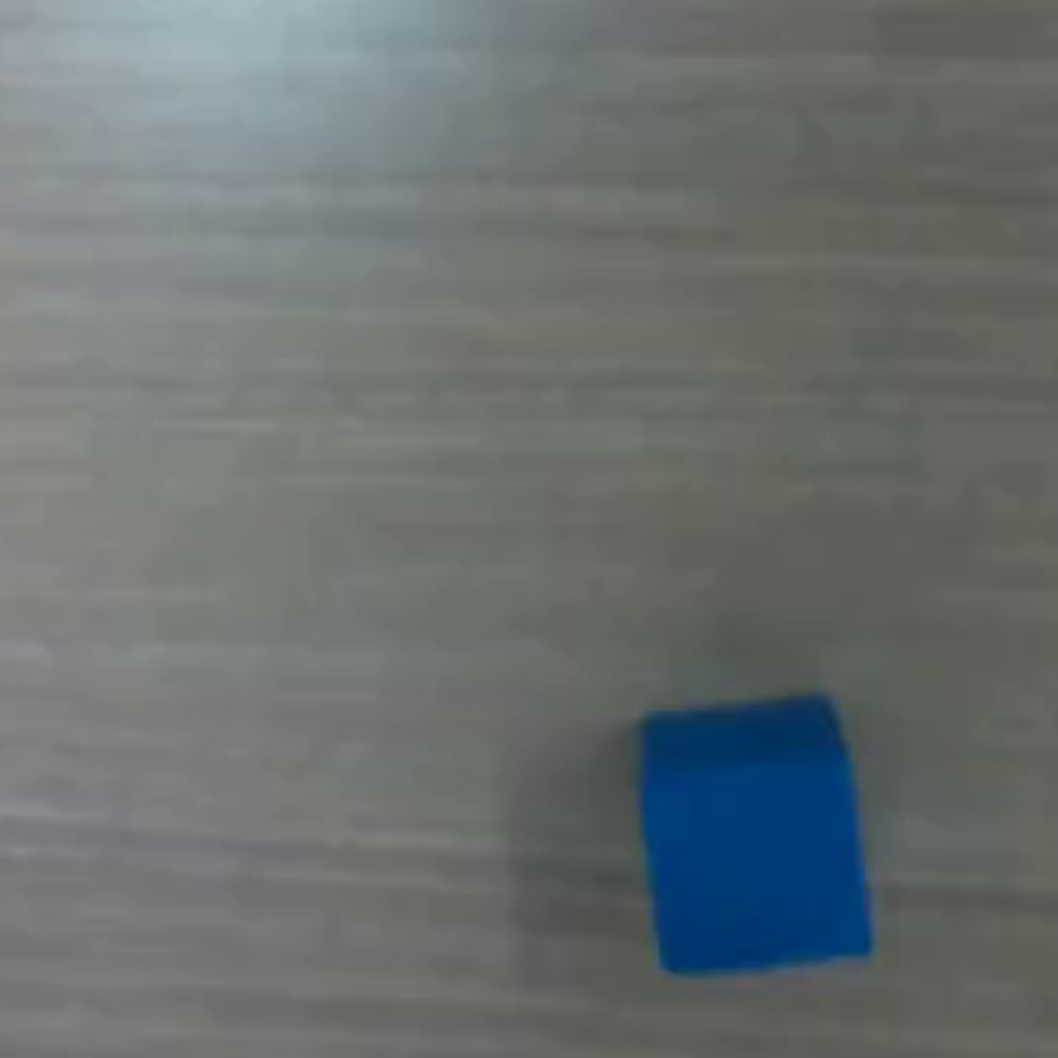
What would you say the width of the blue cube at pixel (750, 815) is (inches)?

My estimate is 1.0 inches.

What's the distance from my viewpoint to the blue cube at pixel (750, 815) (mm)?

That's 229 millimeters.

